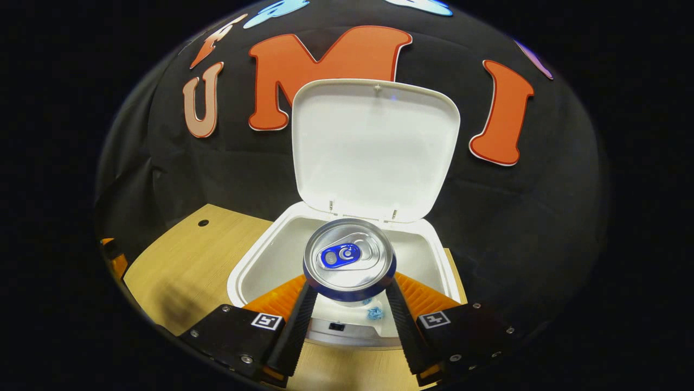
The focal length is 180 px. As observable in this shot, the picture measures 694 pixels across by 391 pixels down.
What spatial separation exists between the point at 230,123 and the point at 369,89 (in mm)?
408

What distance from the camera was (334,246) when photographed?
10.4 centimetres

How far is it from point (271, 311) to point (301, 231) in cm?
17.0

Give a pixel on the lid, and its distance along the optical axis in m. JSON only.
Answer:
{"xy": [375, 146], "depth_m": 0.186}

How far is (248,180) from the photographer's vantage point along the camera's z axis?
1.576 feet

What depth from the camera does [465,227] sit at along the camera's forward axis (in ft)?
1.419

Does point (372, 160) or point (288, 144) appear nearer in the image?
point (372, 160)

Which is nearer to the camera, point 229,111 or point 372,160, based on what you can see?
point 372,160

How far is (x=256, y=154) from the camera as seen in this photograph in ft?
1.332

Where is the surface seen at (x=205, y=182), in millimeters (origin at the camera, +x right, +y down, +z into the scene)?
(-608, -87, 551)

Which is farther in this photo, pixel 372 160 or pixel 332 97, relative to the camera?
pixel 372 160

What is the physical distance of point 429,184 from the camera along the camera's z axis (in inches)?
7.70

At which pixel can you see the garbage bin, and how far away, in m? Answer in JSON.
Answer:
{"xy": [255, 266], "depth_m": 0.145}

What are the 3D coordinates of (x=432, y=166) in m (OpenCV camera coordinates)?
(0.098, -0.044, 0.182)

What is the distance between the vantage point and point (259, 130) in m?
0.349

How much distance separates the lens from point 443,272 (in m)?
0.151

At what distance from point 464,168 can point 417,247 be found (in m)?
0.251

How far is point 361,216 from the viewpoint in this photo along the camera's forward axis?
0.767 ft

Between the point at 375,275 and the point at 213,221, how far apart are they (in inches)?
28.81
